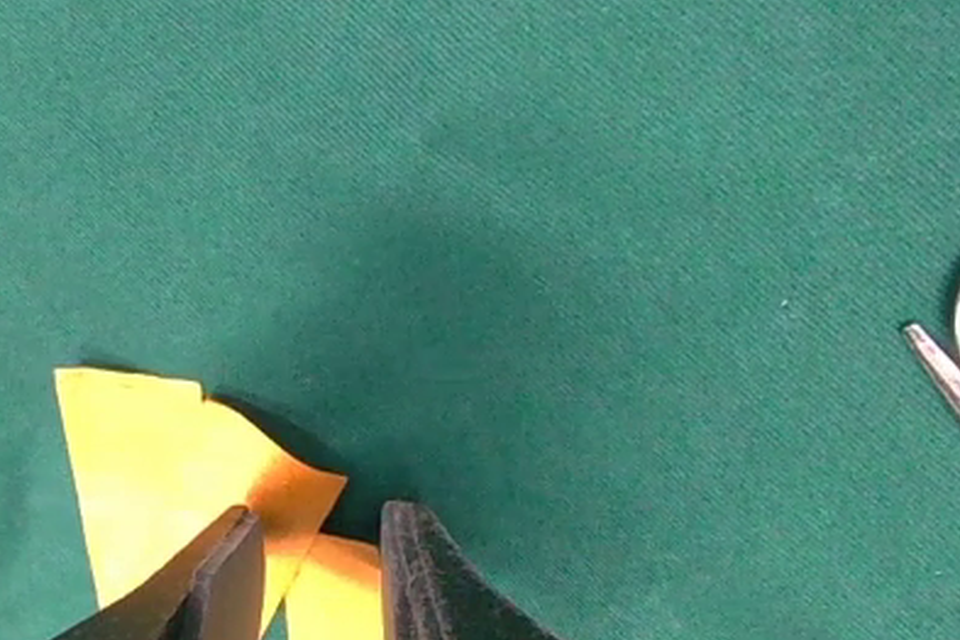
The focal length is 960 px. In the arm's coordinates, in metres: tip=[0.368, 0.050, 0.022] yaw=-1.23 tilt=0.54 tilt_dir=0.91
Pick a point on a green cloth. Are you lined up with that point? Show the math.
Green cloth: pixel (541, 155)
Going straight down, the gripper lands at: (323, 523)
Gap right in the picture ≈ 0.030 m
Gap up in the picture ≈ 0.058 m
Picture right, in the arm's axes = (cos(yaw), sin(yaw)) = (cos(-1.23), sin(-1.23)) = (0.334, -0.942)
Picture up, in the arm's axes = (-sin(yaw), cos(yaw)) = (0.942, 0.334)
Move = gap right × picture right + gap up × picture up = 0.030 × (0.334, -0.942) + 0.058 × (0.942, 0.334) = (0.065, -0.009) m
New position = tip + move = (0.368, 0.050) + (0.065, -0.009) = (0.433, 0.041) m
Length of the move = √(0.065² + (-0.009)²) = 0.066 m
Lined up (within 0.02 m)? 0.066 ≥ 0.02, so no
